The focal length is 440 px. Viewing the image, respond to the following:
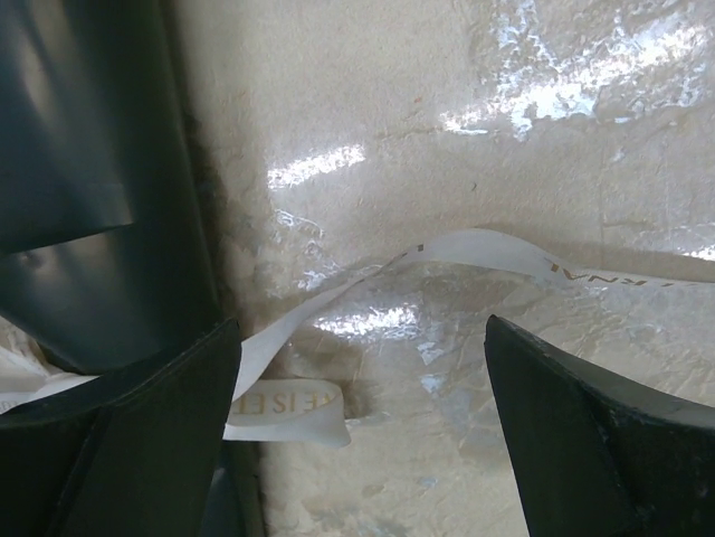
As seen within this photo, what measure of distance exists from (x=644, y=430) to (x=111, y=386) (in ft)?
0.313

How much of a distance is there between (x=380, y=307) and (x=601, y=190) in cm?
10.2

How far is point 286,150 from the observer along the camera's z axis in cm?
19.9

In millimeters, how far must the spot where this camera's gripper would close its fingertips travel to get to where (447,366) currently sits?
68

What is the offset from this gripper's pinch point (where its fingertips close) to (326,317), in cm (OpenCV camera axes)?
(-1.8, 0.2, 6.3)

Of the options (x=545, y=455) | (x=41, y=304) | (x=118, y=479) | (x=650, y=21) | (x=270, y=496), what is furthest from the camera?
(x=270, y=496)

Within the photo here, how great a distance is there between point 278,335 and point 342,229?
5.5 centimetres

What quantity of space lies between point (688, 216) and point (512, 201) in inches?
2.45

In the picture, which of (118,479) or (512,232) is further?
(512,232)

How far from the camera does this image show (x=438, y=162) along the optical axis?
0.181 metres

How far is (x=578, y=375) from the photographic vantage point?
0.308 ft

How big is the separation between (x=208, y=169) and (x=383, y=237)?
3.67 inches

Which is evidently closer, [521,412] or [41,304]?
[521,412]

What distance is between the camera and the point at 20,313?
180mm

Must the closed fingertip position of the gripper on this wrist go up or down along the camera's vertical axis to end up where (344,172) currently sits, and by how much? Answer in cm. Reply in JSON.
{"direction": "up", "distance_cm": 6.3}

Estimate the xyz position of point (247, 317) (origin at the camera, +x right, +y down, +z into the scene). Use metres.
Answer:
(-0.061, 0.021, 0.226)

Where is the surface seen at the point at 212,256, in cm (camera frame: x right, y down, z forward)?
(-7.8, -0.9, 22.4)

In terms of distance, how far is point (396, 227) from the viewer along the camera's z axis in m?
0.192

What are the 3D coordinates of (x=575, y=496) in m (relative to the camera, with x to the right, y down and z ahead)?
(0.041, 0.044, 0.086)

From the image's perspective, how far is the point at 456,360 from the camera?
0.198 metres

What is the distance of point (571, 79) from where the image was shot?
0.160 meters

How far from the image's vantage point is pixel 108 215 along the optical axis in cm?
17.1

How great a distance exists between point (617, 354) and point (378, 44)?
0.158 meters

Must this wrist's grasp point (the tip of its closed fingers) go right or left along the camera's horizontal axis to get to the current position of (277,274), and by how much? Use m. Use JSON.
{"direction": "left", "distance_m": 0.042}

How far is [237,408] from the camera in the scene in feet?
0.675

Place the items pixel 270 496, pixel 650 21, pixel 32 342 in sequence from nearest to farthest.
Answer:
pixel 650 21, pixel 32 342, pixel 270 496

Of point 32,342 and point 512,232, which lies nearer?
point 512,232
